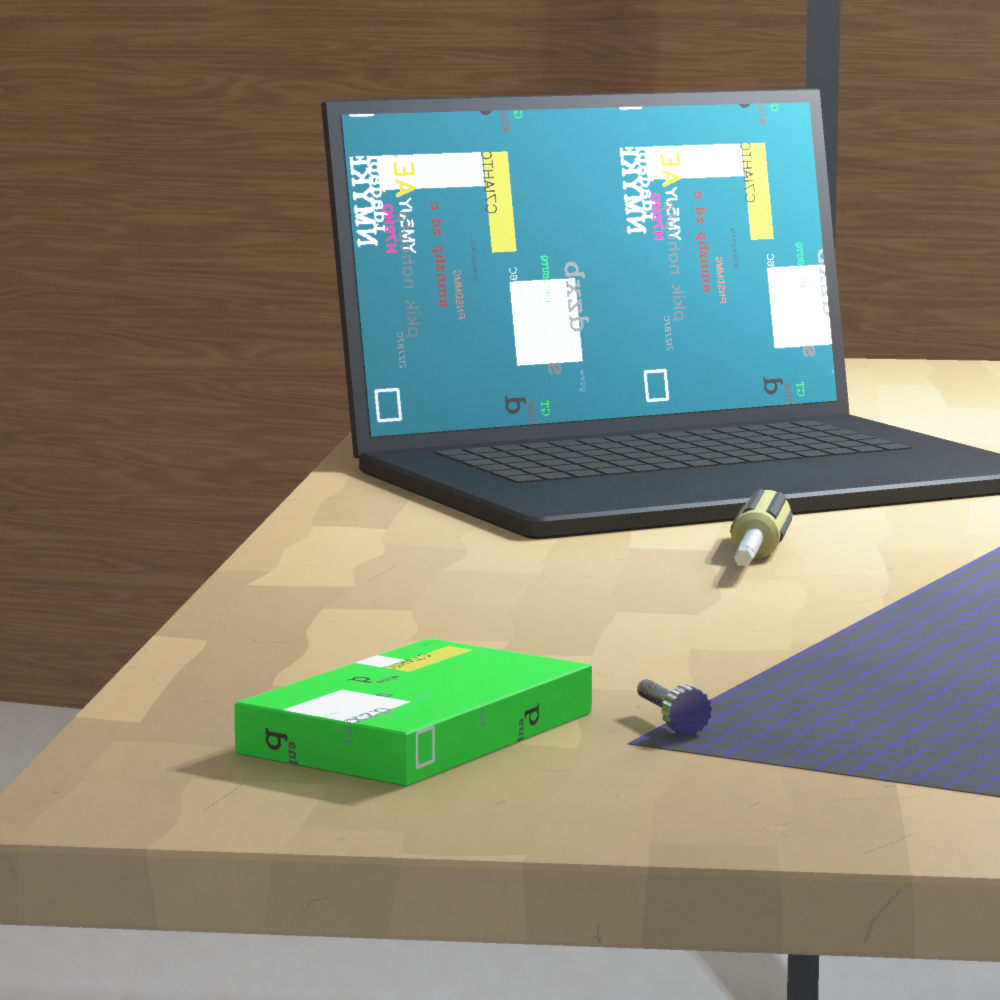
- the screwdriver at pixel (760, 526) depth (from camera): 1.51 m
- estimated depth of the bolt at pixel (678, 706): 1.18 m
- estimated depth of the box at pixel (412, 710): 1.14 m
- the spot at pixel (490, 304) depth estimate: 1.81 m
- true distance the box at pixel (412, 710) to the laptop at pixel (606, 312): 0.73 m
- the spot at pixel (405, 257)/the spot at pixel (320, 245) farther from lens: The spot at pixel (320, 245)
- the spot at pixel (647, 148) camera depth: 1.86 m
